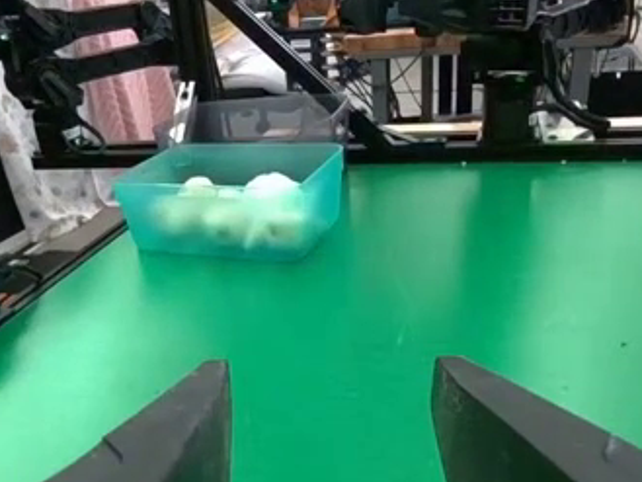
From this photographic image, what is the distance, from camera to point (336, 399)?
1.155 ft

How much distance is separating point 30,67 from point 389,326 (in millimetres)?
662

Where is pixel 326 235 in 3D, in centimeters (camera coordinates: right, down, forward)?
(0.4, -0.4, 56.6)

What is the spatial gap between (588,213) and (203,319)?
33.5 cm

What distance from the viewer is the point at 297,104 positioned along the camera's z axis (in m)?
0.73

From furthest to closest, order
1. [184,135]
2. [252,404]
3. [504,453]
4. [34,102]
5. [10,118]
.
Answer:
[10,118], [34,102], [184,135], [252,404], [504,453]

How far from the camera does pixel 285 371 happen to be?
0.38 m

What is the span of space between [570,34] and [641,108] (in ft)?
7.41

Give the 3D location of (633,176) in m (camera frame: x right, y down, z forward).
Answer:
(0.293, -0.059, 0.634)

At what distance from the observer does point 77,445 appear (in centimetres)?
33.0

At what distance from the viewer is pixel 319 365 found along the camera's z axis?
384mm

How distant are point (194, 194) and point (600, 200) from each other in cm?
35.4

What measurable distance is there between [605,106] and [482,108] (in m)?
2.19

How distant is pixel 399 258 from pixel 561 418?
430mm

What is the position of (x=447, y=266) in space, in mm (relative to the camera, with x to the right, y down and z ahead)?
(94, 20, 492)

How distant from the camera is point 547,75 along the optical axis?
70.1 centimetres

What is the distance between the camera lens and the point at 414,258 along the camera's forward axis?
1.666 feet

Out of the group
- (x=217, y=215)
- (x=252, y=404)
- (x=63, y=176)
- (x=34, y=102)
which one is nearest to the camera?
(x=252, y=404)

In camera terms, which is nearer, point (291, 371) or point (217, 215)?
point (291, 371)

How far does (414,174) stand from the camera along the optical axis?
0.69 m

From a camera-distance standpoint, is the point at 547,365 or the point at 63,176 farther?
the point at 63,176

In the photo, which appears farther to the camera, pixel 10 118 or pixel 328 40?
pixel 10 118

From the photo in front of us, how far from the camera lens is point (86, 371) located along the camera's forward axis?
39.7 centimetres
